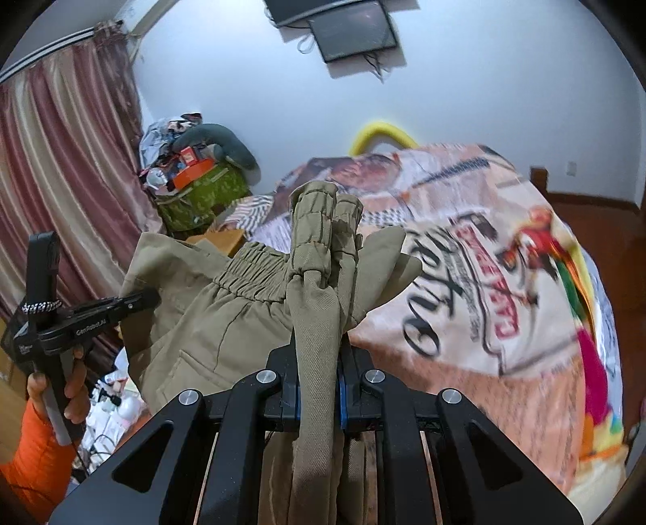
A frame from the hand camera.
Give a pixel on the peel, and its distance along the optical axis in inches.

not in frame

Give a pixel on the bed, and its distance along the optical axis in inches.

485,283, 11.6 inches

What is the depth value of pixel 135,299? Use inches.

around 8.3 inches

